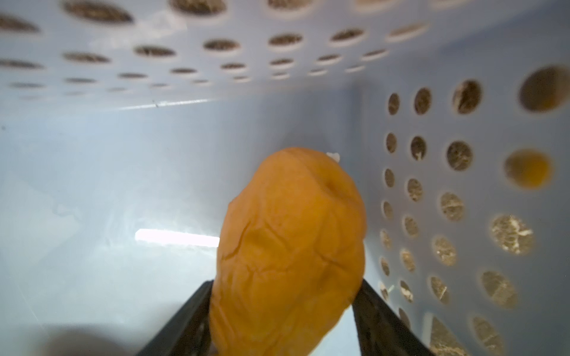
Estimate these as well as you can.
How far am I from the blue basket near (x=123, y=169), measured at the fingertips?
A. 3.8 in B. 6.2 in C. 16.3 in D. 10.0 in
A.
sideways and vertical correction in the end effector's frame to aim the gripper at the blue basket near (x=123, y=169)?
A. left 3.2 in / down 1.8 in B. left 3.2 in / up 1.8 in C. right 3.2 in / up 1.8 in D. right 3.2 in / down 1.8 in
B.
